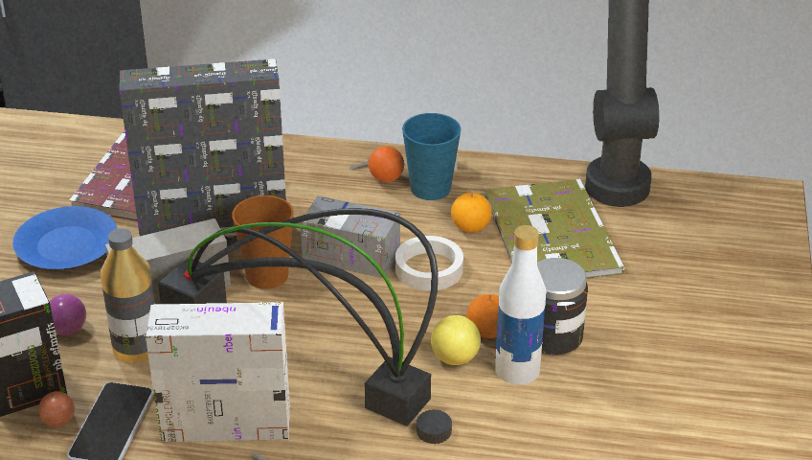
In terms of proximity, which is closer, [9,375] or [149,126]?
[9,375]

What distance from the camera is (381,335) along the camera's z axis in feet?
6.545

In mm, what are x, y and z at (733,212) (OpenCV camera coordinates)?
(503, -27, 2225)

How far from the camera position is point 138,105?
1984 millimetres

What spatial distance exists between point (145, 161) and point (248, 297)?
241mm

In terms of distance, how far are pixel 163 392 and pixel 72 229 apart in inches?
19.36

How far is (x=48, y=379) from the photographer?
1870 millimetres

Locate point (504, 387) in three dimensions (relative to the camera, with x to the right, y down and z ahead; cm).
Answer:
(13.0, 20.8, 191.3)

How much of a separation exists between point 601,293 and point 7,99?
2194mm

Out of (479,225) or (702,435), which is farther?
(479,225)

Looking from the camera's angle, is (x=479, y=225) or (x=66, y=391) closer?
(x=66, y=391)

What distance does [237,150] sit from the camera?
205.3cm

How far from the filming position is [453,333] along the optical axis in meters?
1.907

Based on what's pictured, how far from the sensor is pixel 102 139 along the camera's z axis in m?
2.382

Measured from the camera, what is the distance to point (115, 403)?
1.876 meters

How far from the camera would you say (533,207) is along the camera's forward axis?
7.255 feet

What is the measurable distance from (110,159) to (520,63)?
2138 mm
